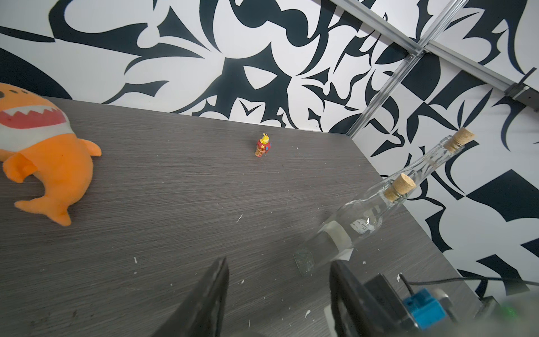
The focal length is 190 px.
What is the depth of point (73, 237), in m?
0.285
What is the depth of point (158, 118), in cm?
51.0
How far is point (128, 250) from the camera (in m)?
0.302
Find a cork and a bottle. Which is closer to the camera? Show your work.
Cork: at (403, 185), depth ≈ 24.6 cm
Bottle: at (356, 219), depth ≈ 28.6 cm
Depths: 24.6 < 28.6
Closer: cork
